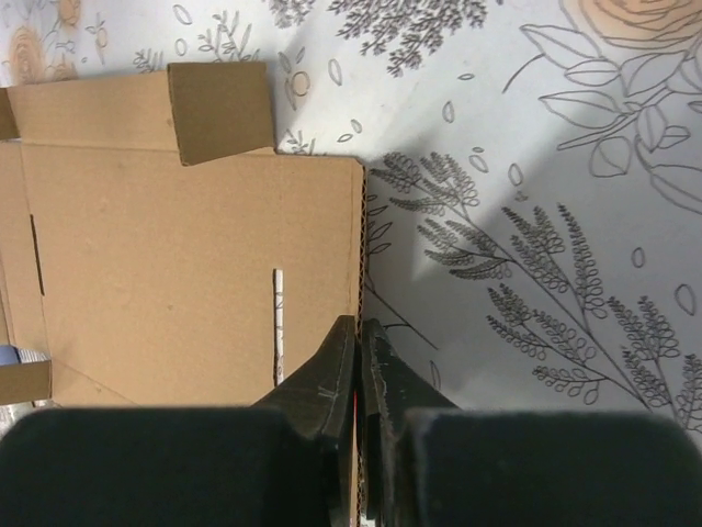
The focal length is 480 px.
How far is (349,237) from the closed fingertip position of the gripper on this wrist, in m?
0.029

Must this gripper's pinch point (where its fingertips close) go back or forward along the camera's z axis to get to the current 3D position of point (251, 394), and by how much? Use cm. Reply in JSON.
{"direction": "forward", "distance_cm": 4.5}

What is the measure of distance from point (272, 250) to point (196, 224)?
4.1 cm

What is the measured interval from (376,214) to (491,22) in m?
0.060

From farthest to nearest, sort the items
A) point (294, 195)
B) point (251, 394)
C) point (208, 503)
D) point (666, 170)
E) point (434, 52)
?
point (251, 394), point (294, 195), point (434, 52), point (666, 170), point (208, 503)

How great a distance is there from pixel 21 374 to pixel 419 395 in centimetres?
30.0

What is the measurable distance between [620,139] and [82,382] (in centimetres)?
29.3

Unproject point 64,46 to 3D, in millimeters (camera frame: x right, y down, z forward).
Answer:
(-138, -105, 231)

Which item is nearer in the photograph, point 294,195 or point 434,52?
point 434,52

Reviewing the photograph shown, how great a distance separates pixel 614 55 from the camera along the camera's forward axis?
0.103 m

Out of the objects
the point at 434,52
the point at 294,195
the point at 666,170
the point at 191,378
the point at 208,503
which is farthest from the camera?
the point at 191,378

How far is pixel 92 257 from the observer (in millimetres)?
243

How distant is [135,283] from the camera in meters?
0.226

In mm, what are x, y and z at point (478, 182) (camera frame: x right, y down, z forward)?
(34, -21, 126)

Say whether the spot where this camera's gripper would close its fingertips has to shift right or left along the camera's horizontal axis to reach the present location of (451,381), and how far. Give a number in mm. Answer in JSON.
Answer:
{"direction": "right", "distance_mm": 27}

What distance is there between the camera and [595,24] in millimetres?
104

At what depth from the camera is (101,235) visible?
0.234 meters

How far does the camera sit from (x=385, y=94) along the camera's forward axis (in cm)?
13.7

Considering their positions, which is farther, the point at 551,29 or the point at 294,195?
the point at 294,195

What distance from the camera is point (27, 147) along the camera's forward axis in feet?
0.840

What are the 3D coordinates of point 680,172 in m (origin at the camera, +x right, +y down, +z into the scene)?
(0.071, -0.019, 0.099)

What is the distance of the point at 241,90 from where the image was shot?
0.152 m

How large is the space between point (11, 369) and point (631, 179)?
33.5 cm

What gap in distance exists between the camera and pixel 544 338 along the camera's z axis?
0.402ft

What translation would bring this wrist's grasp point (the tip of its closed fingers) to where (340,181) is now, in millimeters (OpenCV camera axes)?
(-6, -46, 1)

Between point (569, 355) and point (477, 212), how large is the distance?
0.044m

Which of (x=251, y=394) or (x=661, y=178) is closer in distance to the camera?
(x=661, y=178)
